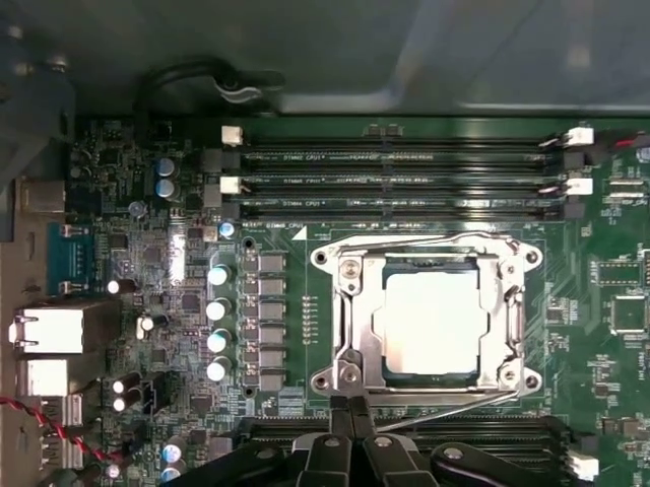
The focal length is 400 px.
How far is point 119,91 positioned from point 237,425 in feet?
0.48

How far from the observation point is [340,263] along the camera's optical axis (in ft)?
0.57

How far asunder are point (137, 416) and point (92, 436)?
1.9 cm

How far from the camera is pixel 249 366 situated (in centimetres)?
17.7

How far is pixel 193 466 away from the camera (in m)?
0.18

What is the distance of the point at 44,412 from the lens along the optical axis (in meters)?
0.16

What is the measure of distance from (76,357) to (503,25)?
0.19 metres

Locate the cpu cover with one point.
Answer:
(513, 305)

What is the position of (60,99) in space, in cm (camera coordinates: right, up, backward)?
(-9.0, 5.0, -13.5)

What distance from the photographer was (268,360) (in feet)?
0.56

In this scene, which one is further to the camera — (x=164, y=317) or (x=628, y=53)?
(x=164, y=317)

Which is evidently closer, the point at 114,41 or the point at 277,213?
the point at 114,41

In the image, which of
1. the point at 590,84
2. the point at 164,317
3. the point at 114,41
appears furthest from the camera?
the point at 164,317

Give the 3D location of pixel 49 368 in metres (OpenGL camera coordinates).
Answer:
(-0.105, -0.046, -0.150)

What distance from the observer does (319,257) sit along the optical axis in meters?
0.18

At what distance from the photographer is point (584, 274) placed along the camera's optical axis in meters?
0.18

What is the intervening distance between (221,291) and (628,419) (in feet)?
0.63

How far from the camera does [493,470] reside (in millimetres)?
95
